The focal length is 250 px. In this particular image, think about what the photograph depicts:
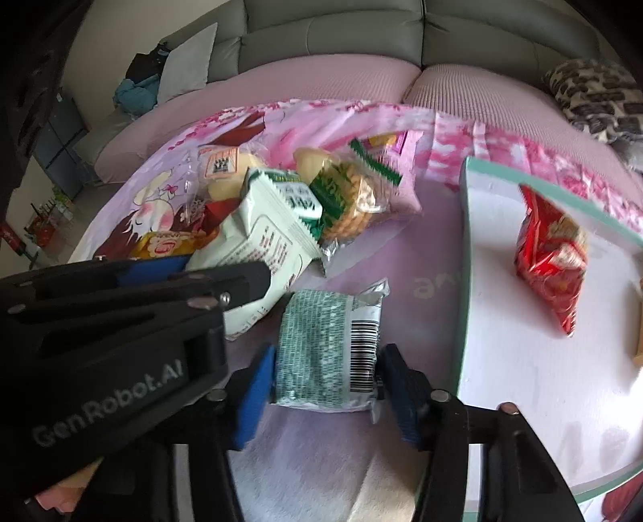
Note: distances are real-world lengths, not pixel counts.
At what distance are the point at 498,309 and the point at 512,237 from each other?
6.4 centimetres

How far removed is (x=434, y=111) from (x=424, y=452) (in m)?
0.374

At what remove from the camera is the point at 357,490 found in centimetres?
9.1

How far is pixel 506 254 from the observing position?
5.40 inches

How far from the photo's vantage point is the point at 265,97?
394 millimetres

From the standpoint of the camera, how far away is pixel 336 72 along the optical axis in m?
0.422

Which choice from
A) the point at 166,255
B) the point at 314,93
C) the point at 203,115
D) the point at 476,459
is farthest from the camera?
the point at 203,115

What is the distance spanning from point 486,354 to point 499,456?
77 mm

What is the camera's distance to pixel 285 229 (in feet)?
0.377

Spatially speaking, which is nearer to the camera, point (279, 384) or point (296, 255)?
point (279, 384)

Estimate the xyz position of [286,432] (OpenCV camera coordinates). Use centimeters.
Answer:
(-2.1, 7.9, 11.3)

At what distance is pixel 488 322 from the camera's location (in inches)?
4.71

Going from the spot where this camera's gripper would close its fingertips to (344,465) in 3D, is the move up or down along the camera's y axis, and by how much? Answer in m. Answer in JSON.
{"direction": "down", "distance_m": 0.055}

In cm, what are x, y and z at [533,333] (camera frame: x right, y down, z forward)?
(12.6, 3.0, 10.9)

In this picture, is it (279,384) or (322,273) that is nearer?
(279,384)

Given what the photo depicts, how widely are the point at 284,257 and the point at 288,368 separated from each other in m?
0.054

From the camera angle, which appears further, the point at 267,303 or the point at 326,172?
the point at 326,172

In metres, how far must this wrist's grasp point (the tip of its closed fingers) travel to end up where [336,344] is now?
0.025

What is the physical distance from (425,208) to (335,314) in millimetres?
115

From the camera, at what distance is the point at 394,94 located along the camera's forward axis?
1.214ft

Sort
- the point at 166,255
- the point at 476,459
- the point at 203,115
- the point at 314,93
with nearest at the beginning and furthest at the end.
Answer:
the point at 476,459 → the point at 166,255 → the point at 314,93 → the point at 203,115

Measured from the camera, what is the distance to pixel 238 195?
18.0 centimetres

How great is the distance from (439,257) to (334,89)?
1.354 ft

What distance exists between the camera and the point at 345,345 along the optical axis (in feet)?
0.345

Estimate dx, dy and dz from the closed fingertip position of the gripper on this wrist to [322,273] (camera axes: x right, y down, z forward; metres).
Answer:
(-0.004, -0.043, 0.028)

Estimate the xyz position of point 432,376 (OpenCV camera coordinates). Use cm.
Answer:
(5.6, 4.9, 11.5)

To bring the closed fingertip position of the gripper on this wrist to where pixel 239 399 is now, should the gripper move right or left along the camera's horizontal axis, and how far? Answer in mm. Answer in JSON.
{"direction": "left", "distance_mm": 30}
